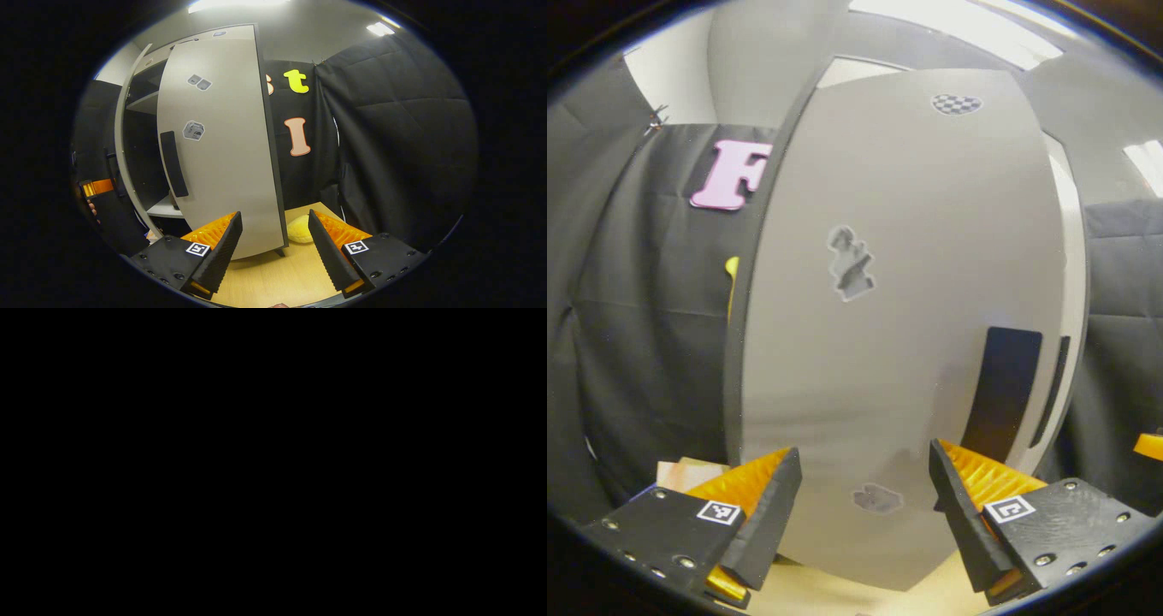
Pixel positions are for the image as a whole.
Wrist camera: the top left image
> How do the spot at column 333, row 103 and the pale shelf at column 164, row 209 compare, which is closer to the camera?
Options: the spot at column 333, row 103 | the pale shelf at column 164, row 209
the pale shelf at column 164, row 209
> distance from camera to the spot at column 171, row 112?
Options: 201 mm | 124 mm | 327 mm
201 mm
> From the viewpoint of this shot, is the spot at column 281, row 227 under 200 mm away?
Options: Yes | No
No
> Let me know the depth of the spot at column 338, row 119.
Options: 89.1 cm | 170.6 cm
89.1 cm
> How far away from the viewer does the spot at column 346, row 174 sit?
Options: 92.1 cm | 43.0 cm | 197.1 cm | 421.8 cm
92.1 cm
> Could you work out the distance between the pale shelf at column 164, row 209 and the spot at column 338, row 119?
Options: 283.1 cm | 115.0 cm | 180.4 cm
115.0 cm
